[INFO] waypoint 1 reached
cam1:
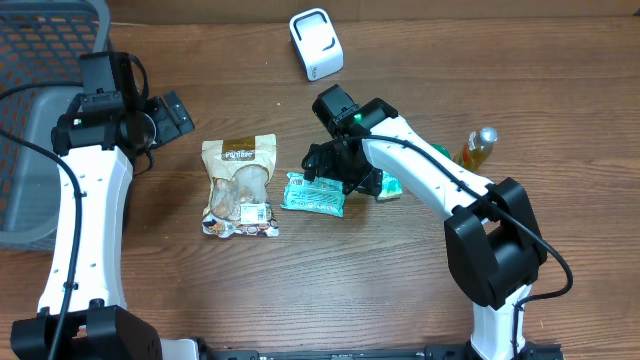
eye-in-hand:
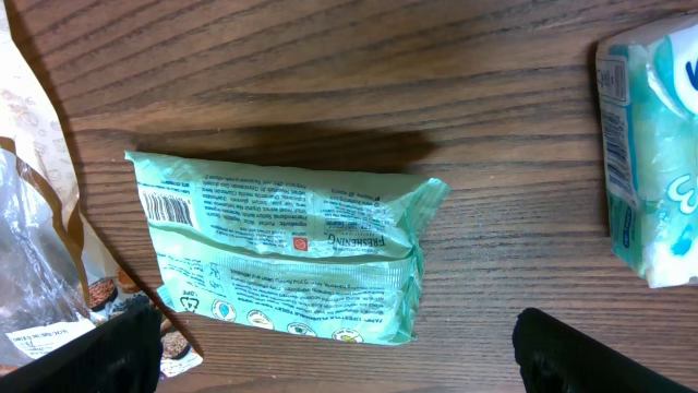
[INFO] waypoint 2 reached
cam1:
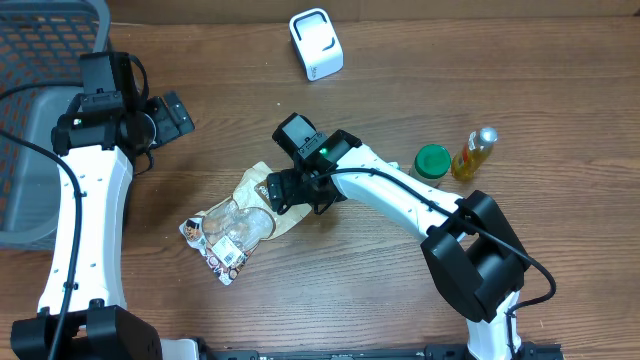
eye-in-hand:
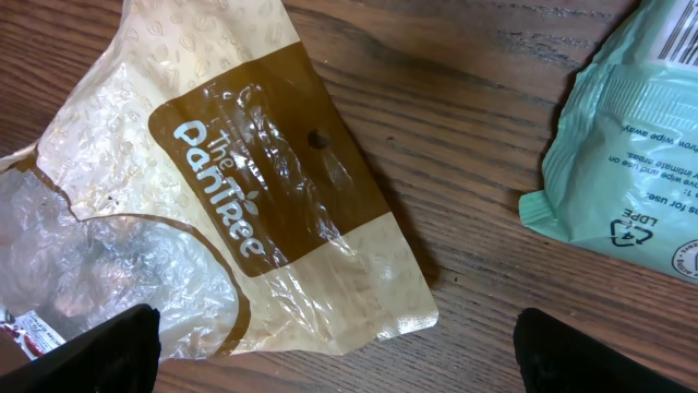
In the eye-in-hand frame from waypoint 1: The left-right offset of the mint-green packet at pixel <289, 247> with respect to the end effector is 21 mm to the left.
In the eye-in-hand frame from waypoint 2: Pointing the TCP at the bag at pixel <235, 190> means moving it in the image up.
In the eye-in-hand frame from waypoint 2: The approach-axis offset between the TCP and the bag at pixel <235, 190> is 44 mm.
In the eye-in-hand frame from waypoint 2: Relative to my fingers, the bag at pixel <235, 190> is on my left.
